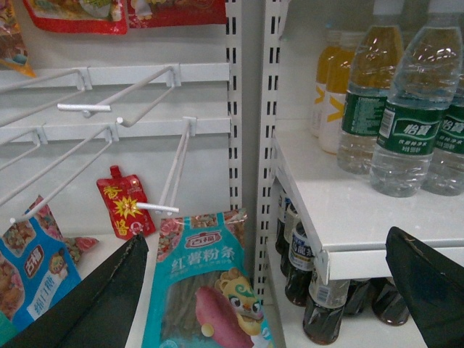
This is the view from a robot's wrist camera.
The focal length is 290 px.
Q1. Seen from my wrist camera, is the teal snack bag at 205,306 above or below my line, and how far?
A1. 12.8 in down.

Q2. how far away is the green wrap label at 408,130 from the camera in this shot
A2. 13.0 in.

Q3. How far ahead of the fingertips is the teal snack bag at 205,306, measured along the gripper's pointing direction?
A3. 8.6 in.

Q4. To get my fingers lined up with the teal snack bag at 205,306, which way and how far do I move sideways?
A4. 2.3 in left.

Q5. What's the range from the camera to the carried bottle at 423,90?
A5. 12.2 in.

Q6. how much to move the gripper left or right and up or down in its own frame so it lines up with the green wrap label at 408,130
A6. 7.3 in right; 1.9 in down.

